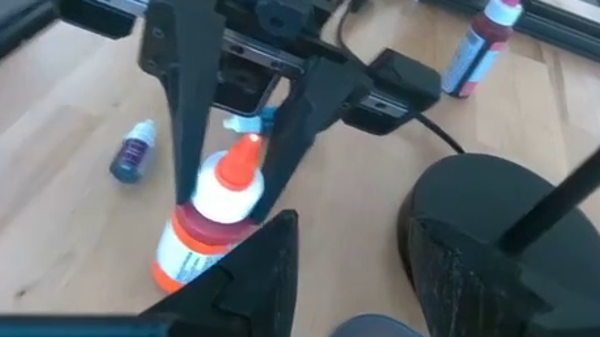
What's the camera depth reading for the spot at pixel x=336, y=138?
About 13 in from the camera.
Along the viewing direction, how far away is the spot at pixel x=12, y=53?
That's 13 in.
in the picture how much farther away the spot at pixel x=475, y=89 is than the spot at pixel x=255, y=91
Depth difference is 7 in.
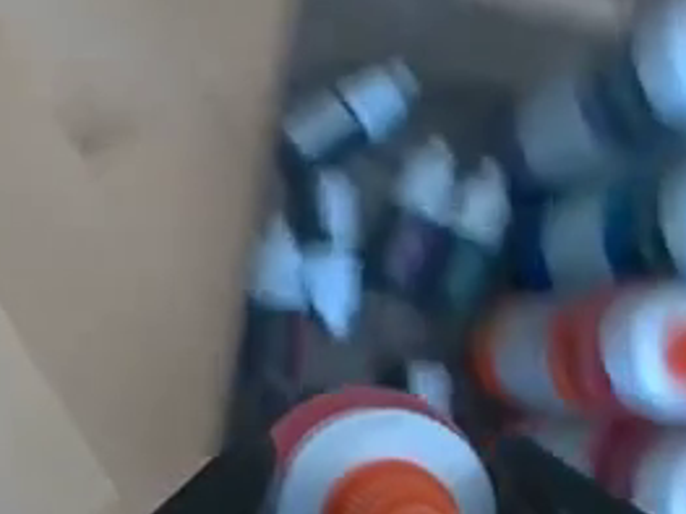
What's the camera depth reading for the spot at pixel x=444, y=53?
About 12 in from the camera.
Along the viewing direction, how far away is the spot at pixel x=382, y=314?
That's 11 in.
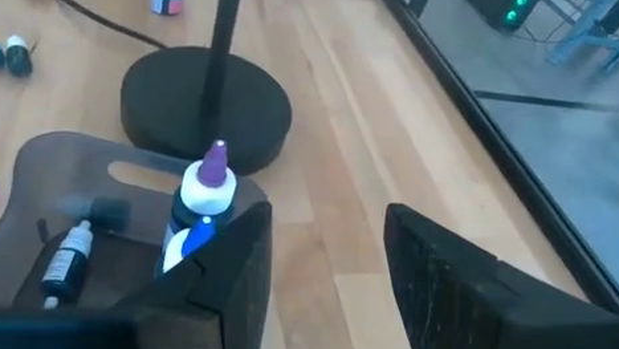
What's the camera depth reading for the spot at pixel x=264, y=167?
About 15 in from the camera.
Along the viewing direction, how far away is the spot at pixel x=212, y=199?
That's 8 in.
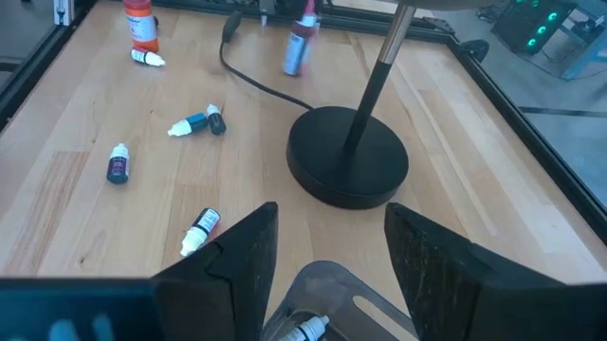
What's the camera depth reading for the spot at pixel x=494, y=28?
About 118 in from the camera.
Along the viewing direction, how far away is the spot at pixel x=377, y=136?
That's 16 in.
